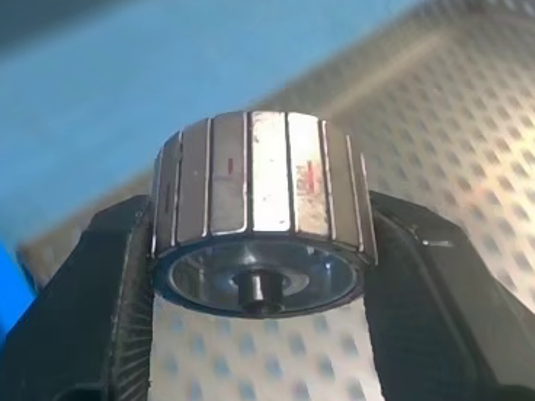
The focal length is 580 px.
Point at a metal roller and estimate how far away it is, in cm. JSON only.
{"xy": [259, 209], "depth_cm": 8.7}
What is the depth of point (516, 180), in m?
0.30
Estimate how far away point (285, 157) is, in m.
0.09
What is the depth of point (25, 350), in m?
0.07
